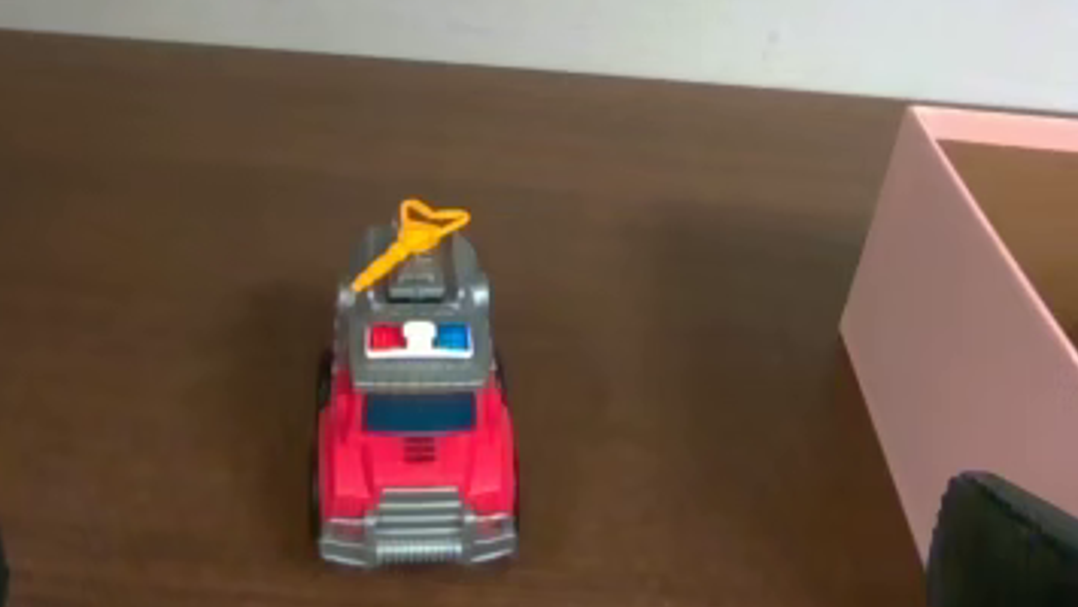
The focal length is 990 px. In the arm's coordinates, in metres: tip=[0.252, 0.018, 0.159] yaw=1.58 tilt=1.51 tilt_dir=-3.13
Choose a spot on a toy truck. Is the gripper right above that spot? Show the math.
Toy truck: pixel (414, 502)
Going straight down, the gripper lands: below the picture
Gap right in the picture ≈ -0.009 m
Gap up in the picture ≈ 0.131 m
Picture right, in the arm's axes = (cos(yaw), sin(yaw)) = (cos(1.58), sin(1.58)) = (-0.009, 1.000)
Picture up, in the arm's axes = (-sin(yaw), cos(yaw)) = (-1.000, -0.009)
Move = gap right × picture right + gap up × picture up = -0.009 × (-0.009, 1.000) + 0.131 × (-1.000, -0.009) = (-0.131, -0.010) m
New position = tip + move = (0.252, 0.018) + (-0.131, -0.010) = (0.121, 0.008) m
Distance to move = √((-0.131)² + (-0.010)²) = 0.131 m
Lined up (within 0.02 m)? 0.131 ≥ 0.02, so no
